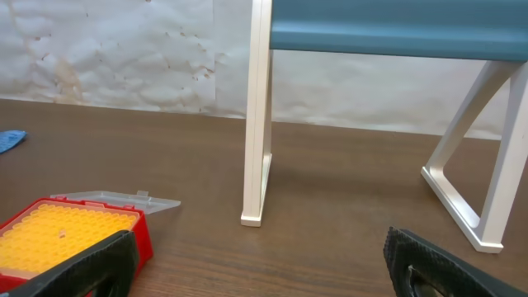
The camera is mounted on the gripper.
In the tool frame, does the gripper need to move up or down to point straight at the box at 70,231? Down.
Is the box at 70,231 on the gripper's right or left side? Left.
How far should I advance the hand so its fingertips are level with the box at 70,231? 11.5 centimeters.
